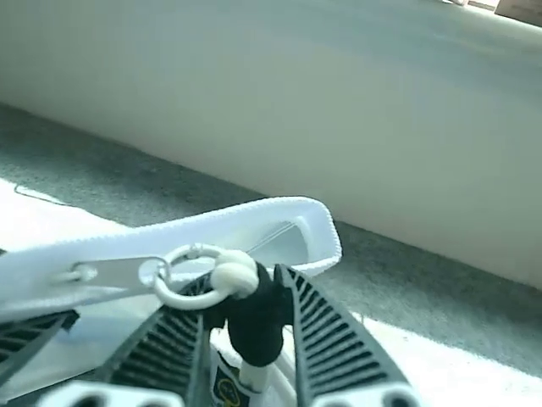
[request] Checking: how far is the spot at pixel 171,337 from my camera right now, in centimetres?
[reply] 9.2cm
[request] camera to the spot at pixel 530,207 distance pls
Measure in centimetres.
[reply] 43.7cm
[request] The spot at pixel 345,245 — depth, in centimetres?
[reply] 44.5cm
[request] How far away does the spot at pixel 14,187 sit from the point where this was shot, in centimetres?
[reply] 41.0cm
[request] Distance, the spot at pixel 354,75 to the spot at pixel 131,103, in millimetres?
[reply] 271mm
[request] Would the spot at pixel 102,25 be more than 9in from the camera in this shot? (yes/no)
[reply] Yes
